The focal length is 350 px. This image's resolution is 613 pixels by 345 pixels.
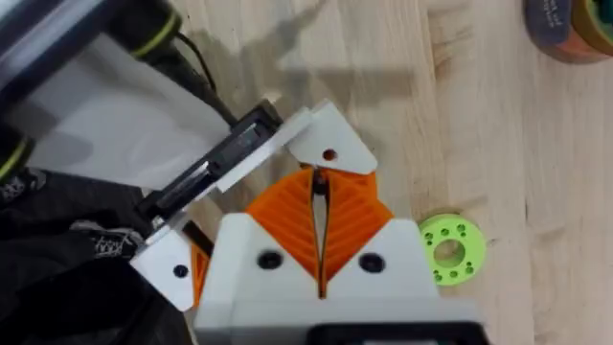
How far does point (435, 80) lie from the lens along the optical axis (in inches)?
15.08

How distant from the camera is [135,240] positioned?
1.454m

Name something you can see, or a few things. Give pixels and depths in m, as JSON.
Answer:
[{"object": "lime-green holed disc", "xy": [445, 250], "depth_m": 0.429}, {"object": "bucket", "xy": [570, 23], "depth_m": 0.302}]

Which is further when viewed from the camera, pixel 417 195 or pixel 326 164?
pixel 417 195

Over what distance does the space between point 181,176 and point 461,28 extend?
326mm

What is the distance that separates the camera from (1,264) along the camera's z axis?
3.755ft

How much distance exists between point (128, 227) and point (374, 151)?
1349mm

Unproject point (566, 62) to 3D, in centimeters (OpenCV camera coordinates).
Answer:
(27.7, -11.4, 37.9)

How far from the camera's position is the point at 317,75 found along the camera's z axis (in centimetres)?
38.2

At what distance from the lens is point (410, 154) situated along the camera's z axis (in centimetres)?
40.3

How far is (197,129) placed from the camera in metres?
0.181

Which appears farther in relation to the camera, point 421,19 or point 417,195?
point 417,195

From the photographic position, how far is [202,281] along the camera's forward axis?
0.246m

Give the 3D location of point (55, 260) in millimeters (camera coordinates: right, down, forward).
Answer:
(-946, 343, 1294)

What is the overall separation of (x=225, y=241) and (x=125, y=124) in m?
0.063

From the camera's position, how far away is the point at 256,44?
1.230 ft

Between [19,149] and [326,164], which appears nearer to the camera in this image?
[19,149]

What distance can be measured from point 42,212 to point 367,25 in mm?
1576
